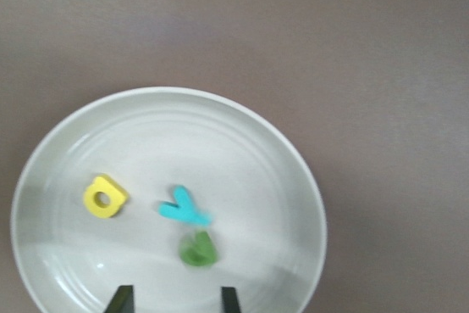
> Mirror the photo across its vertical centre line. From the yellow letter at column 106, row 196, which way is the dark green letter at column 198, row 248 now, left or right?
left
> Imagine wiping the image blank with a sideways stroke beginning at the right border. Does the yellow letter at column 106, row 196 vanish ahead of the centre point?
no
